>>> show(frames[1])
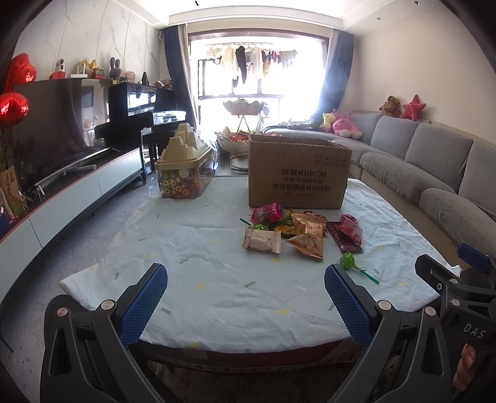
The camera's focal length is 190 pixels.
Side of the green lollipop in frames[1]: right.
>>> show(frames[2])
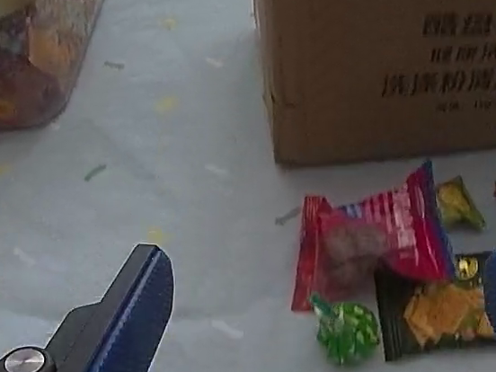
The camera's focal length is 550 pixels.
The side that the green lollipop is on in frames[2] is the right.
